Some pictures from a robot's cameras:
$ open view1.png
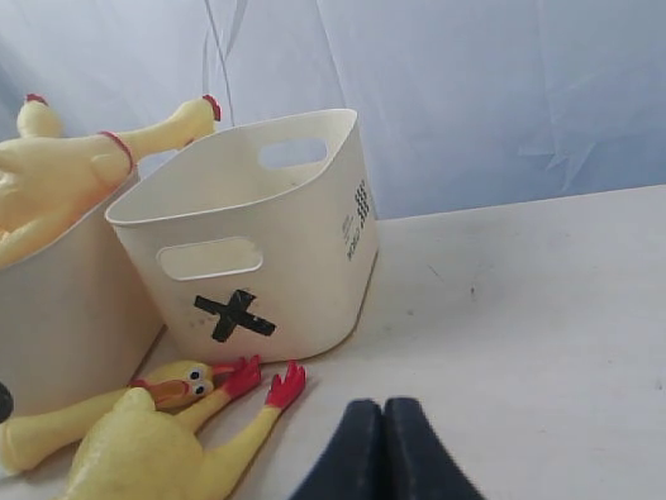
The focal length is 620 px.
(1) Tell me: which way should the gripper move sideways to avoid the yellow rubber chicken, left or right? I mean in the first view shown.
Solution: right
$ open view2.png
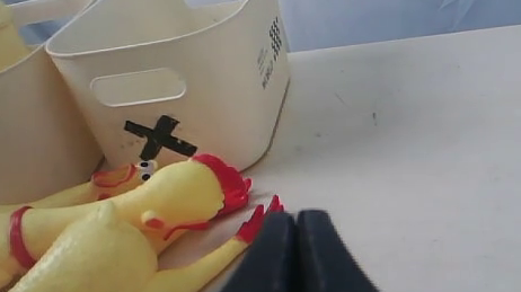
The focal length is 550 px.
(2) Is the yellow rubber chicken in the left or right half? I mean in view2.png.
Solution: left
